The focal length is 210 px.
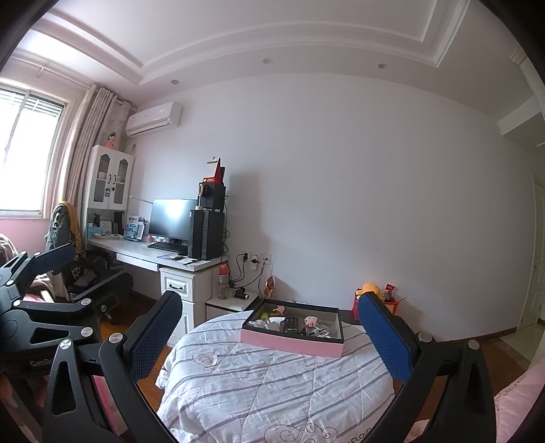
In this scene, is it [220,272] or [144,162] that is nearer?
[220,272]

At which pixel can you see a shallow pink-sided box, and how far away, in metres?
(290, 342), 0.490 metres

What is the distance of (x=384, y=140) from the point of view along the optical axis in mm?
1469

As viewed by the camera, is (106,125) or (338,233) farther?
(106,125)

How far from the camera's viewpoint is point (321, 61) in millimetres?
1365

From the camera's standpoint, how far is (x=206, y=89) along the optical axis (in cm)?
186.7

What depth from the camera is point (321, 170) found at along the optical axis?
1.598m

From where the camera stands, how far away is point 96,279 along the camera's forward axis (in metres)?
1.334

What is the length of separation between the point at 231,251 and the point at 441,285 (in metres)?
1.911

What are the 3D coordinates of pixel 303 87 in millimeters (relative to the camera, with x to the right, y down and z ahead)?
(337, -1389, 1623)

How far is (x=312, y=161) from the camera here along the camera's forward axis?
161.4 centimetres

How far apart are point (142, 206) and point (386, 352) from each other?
8.089ft

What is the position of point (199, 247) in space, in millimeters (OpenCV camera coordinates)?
(-501, 99, 1470)

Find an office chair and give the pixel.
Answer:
[86,270]

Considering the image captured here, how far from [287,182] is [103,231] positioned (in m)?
2.074

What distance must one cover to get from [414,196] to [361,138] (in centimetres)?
65.7

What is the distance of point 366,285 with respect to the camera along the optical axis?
1.377 m

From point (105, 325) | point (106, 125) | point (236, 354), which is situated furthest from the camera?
point (106, 125)

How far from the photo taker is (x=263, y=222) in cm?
170.1

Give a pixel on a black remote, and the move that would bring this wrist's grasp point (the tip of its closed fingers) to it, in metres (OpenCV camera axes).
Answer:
[290, 324], offset (0.067, 0.244, 0.477)

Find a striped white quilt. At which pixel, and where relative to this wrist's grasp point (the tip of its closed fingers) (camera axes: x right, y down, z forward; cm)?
[273,385], offset (0.9, 27.5, 22.0)
